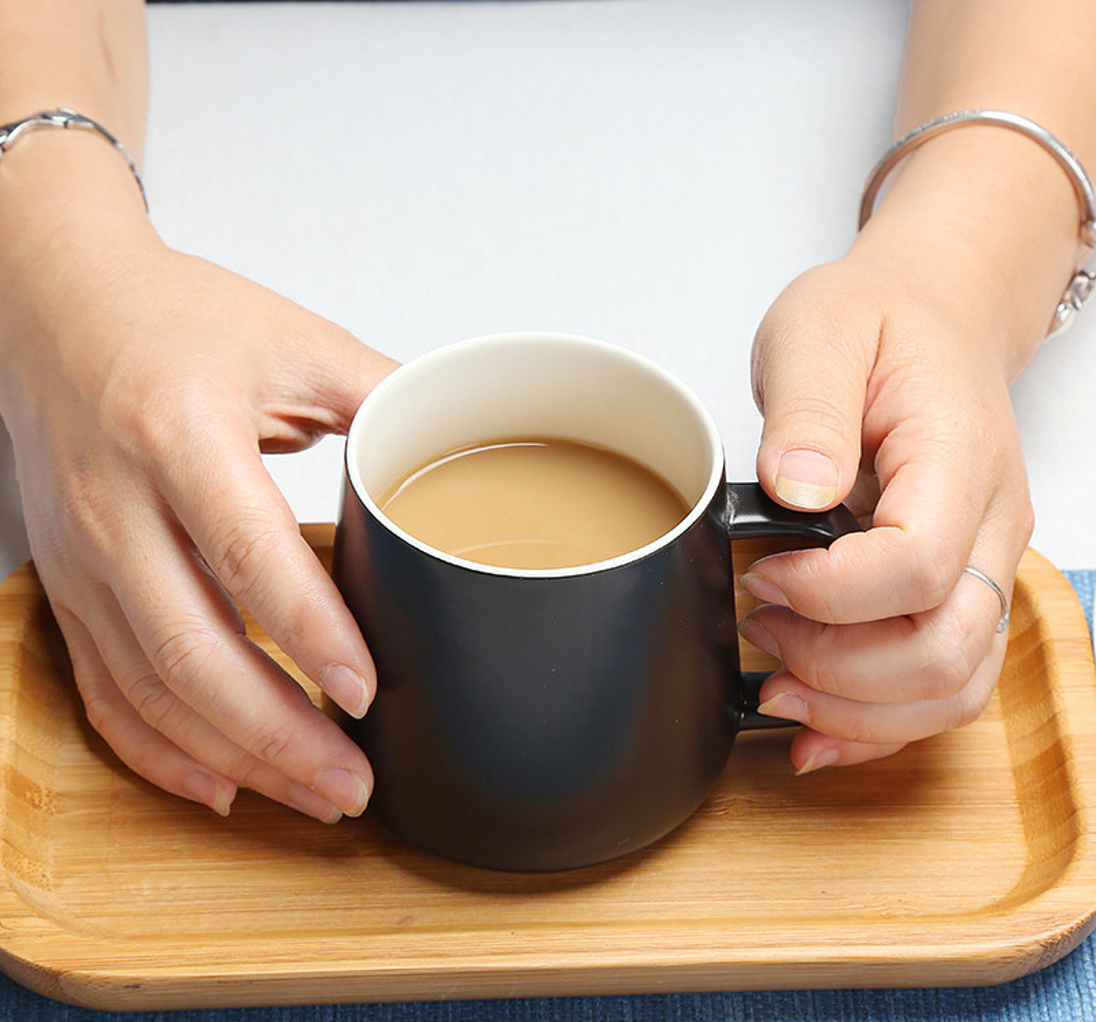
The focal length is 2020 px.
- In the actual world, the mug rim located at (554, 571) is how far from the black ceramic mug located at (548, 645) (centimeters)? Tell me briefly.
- Somewhere around 1.8 cm.
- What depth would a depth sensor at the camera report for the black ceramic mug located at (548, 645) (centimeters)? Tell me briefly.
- 43.5 cm from the camera.
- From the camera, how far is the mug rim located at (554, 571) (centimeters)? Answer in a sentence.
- I'd say 42.6 cm.
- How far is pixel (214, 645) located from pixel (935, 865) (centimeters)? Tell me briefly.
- 18.1 cm
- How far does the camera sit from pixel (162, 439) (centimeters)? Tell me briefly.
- Approximately 48.7 cm.
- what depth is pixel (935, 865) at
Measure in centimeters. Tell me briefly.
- 48.8 cm from the camera.
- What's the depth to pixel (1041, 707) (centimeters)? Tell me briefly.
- Approximately 52.1 cm.
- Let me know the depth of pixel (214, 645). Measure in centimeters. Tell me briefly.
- Approximately 47.7 cm.
